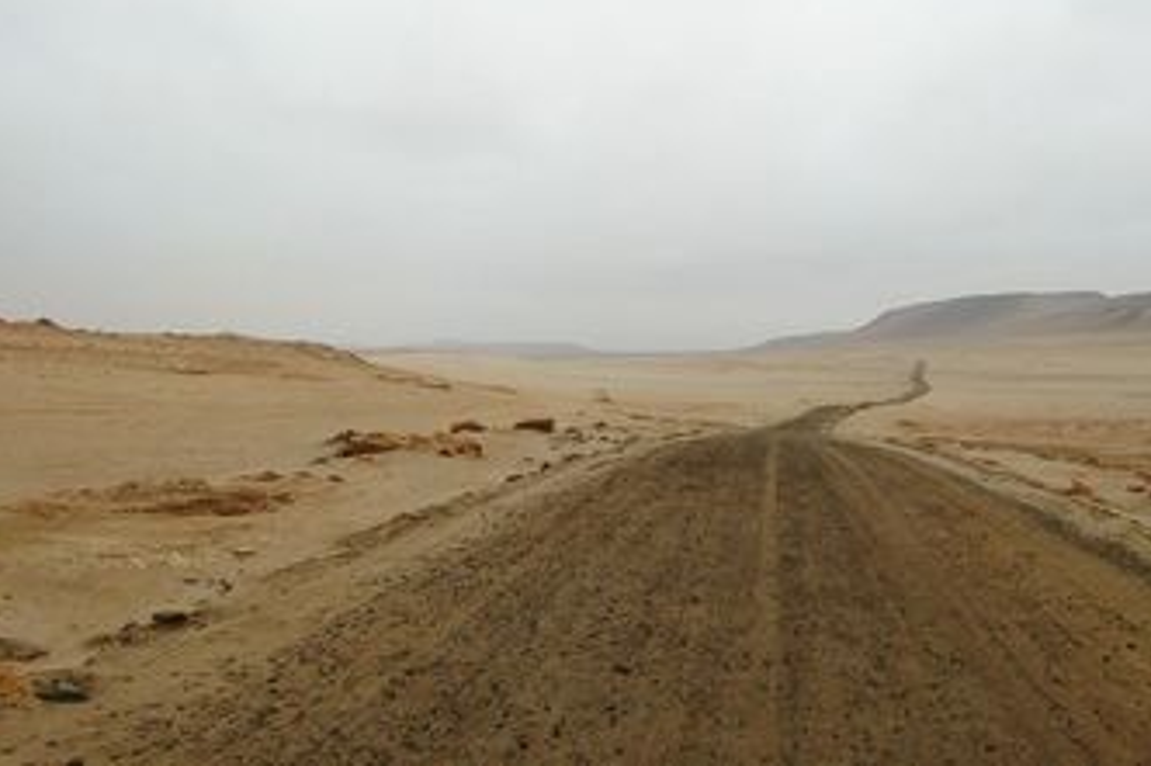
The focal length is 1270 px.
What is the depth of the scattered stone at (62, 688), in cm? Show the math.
Edges: (30, 686), (93, 686)
Real size: about 38.5 cm
Size in pixels = 93 - 30 = 63 px
Distance from the camera = focal length * real size / size in pixels = 1270 * 38.5 / 63 = 776.1 cm
